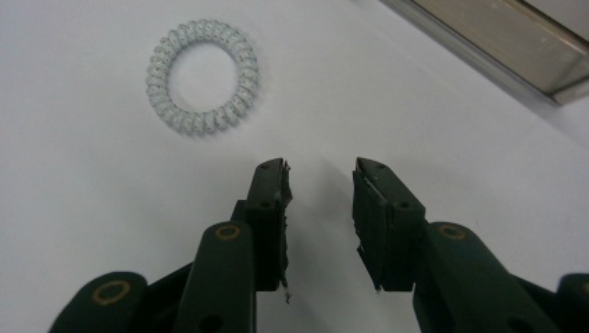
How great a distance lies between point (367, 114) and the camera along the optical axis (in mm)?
133

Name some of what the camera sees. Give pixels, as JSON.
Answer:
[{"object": "hair tie", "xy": [203, 77]}]

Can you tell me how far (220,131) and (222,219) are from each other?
4.0cm

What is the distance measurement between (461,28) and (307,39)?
0.222 feet

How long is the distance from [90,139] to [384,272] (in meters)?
0.145

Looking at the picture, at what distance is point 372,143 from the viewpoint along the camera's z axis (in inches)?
5.18

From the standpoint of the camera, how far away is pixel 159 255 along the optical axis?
0.440 ft

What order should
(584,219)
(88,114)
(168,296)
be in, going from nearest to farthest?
(168,296), (584,219), (88,114)

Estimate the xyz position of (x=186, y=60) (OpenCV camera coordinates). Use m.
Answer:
(-0.052, -0.051, 0.145)

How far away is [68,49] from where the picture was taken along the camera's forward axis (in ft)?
0.502

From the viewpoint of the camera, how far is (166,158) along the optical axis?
5.50 inches

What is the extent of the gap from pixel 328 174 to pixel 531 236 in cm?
8.5

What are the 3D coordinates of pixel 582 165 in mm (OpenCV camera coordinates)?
(117, 0, 122)

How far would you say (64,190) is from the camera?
0.142 m

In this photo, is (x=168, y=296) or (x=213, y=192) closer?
(x=168, y=296)

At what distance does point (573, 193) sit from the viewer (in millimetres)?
121

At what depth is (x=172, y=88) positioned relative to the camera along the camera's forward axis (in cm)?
14.4
